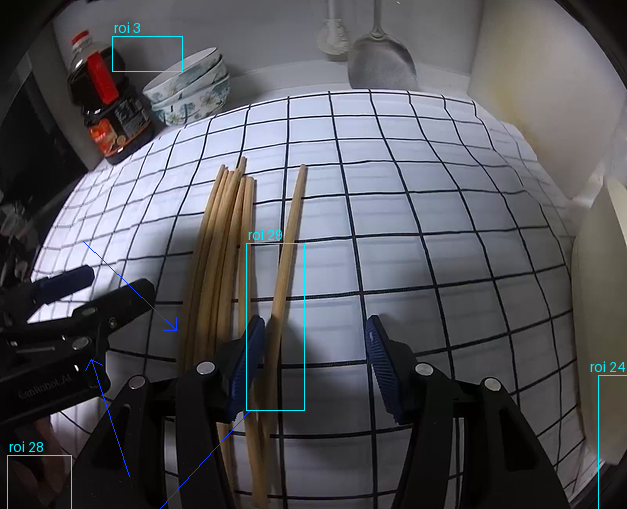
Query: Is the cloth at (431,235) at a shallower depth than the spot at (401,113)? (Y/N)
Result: Y.
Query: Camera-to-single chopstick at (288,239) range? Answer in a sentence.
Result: From the viewpoint of this photo, the single chopstick at (288,239) is 15.6 centimetres away.
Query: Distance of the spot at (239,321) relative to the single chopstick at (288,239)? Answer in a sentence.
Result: The straight-line distance between the single chopstick at (288,239) and the spot at (239,321) is 6.1 centimetres.
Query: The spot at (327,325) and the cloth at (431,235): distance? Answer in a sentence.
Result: distance from the spot at (327,325) to the cloth at (431,235) is roughly 9.3 centimetres
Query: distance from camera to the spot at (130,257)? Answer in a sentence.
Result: The distance from the camera to the spot at (130,257) is 16.5 centimetres.
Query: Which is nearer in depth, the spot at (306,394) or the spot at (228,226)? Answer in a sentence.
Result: For the spot at (306,394) versus the spot at (228,226), closer to the camera is the spot at (306,394).
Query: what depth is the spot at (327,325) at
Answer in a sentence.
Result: The range from the camera to the spot at (327,325) is 12.9 centimetres.
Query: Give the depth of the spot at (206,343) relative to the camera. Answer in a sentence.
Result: Looking through the camera, the spot at (206,343) is about 12.4 centimetres away.
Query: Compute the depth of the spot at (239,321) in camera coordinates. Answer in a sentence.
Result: The z-distance from the camera to the spot at (239,321) is 13.2 centimetres.
